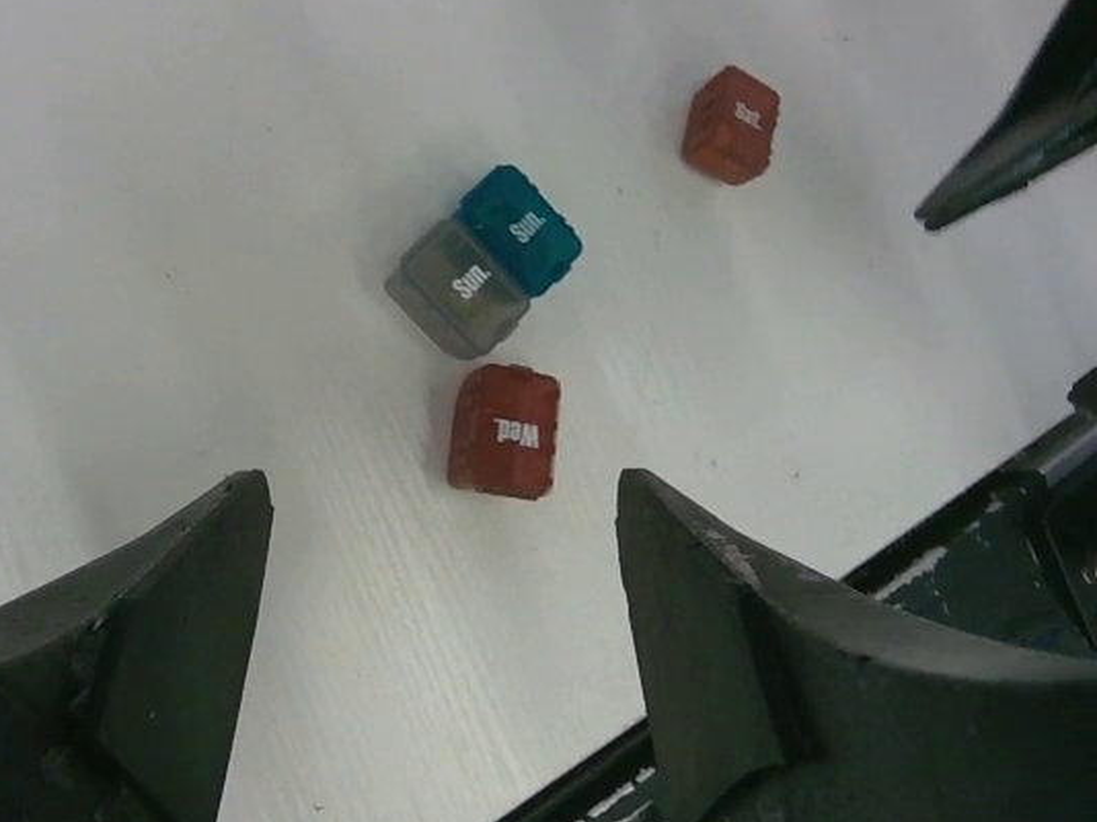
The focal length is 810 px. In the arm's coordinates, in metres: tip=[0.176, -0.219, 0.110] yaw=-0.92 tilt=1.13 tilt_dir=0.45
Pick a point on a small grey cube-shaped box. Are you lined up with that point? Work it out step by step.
Small grey cube-shaped box: at (450, 284)
Spot straight below the gripper: (317, 516)
Offset right in the image ≈ 0.034 m
Offset up in the image ≈ 0.069 m
Image right, in the arm's axes = (cos(yaw), sin(yaw)) = (cos(-0.92), sin(-0.92)) = (0.606, -0.796)
Image up, in the arm's axes = (-sin(yaw), cos(yaw)) = (0.796, 0.606)
Move = offset right * image right + offset up * image up = 0.034 * (0.606, -0.796) + 0.069 * (0.796, 0.606) = (0.076, 0.015) m
Goal = tip + move = (0.176, -0.219) + (0.076, 0.015) = (0.252, -0.204) m
Distance to move = sqrt(0.076^2 + 0.015^2) = 0.077 m
Lined up (within 0.02 m)? 0.077 >= 0.02, so no
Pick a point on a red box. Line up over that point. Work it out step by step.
Red box: at (506, 412)
Spot straight below the gripper: (317, 516)
Offset right in the image ≈ 0.051 m
Offset up in the image ≈ 0.030 m
Image right, in the arm's axes = (cos(yaw), sin(yaw)) = (cos(-0.92), sin(-0.92)) = (0.606, -0.796)
Image up, in the arm's axes = (-sin(yaw), cos(yaw)) = (0.796, 0.606)
Move = offset right * image right + offset up * image up = 0.051 * (0.606, -0.796) + 0.030 * (0.796, 0.606) = (0.055, -0.022) m
Goal = tip + move = (0.176, -0.219) + (0.055, -0.022) = (0.231, -0.241) m
Distance to move = sqrt(0.055^2 + (-0.022)^2) = 0.059 m
Already lined up (within 0.02 m)? 0.059 >= 0.02, so no
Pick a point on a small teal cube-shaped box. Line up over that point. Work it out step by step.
Small teal cube-shaped box: at (506, 212)
Spot straight below the gripper: (317, 516)
Offset right in the image ≈ 0.052 m
Offset up in the image ≈ 0.095 m
Image right, in the arm's axes = (cos(yaw), sin(yaw)) = (cos(-0.92), sin(-0.92)) = (0.606, -0.796)
Image up, in the arm's axes = (-sin(yaw), cos(yaw)) = (0.796, 0.606)
Move = offset right * image right + offset up * image up = 0.052 * (0.606, -0.796) + 0.095 * (0.796, 0.606) = (0.107, 0.016) m
Goal = tip + move = (0.176, -0.219) + (0.107, 0.016) = (0.283, -0.203) m
Distance to move = sqrt(0.107^2 + 0.016^2) = 0.108 m
Already lined up (within 0.02 m)? 0.108 >= 0.02, so no
